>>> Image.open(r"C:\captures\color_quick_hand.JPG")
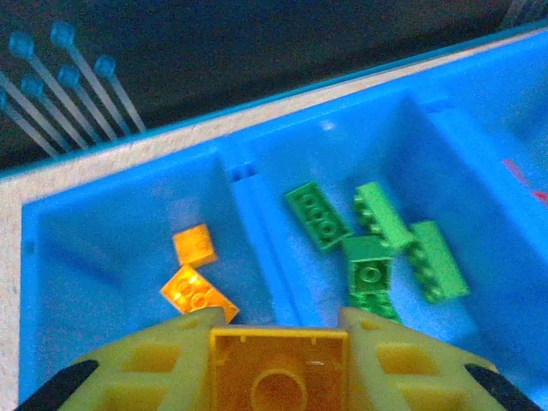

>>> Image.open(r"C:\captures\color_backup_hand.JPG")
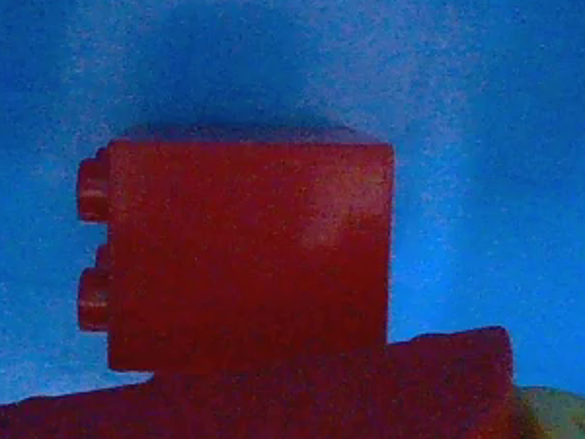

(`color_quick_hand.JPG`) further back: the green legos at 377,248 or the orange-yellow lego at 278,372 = The green legos.
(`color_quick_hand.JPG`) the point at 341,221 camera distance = 299 millimetres.
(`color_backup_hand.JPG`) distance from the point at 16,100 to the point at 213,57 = 35 millimetres.
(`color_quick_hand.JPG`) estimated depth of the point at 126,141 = 407 millimetres.
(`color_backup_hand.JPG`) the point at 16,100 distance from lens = 127 millimetres.
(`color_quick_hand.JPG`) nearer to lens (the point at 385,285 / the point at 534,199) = The point at 534,199.
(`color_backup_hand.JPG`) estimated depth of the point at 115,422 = 81 millimetres.
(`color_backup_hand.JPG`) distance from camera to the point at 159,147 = 97 millimetres.
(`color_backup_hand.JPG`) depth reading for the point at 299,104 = 132 millimetres.
